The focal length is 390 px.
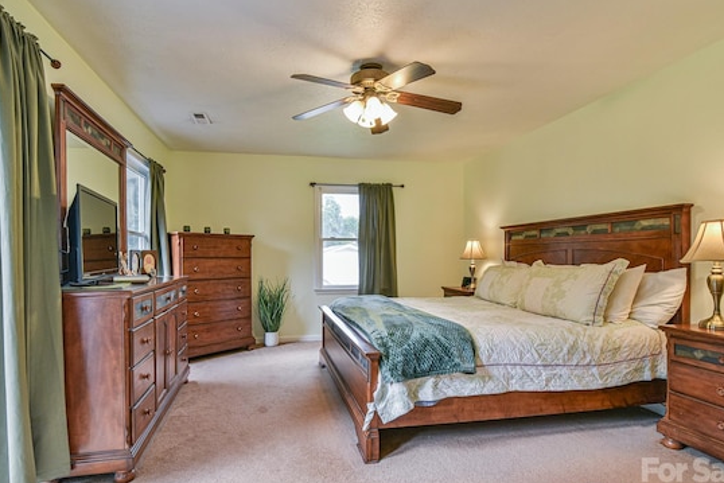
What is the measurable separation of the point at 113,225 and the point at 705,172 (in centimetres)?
415

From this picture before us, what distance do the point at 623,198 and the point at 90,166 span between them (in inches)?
160

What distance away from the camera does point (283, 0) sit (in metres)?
2.04

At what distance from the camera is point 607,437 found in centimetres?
251

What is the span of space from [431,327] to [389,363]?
396 millimetres

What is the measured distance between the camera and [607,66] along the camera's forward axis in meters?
2.84

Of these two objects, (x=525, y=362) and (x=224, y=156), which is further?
(x=224, y=156)

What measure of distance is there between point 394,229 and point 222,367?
2900 millimetres

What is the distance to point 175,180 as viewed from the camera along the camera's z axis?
4942 mm

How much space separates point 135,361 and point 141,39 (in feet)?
6.34

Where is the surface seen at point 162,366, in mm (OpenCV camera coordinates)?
(-1421, 891, 2687)

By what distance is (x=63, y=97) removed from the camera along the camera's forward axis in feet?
7.21

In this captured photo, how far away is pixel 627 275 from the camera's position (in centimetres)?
292

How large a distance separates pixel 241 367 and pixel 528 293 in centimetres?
286

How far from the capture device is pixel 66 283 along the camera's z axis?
7.11 feet

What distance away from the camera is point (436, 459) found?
223 cm

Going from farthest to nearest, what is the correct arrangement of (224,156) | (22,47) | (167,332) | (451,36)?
(224,156) → (167,332) → (451,36) → (22,47)

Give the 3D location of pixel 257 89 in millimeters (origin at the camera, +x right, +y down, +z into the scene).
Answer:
(-840, -1217, 3107)

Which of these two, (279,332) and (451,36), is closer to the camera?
(451,36)

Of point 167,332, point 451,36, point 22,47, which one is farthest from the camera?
point 167,332

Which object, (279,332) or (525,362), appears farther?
(279,332)

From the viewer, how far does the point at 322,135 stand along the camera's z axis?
14.1 feet

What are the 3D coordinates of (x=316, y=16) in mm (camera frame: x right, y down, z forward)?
(-253, -1247, 2173)
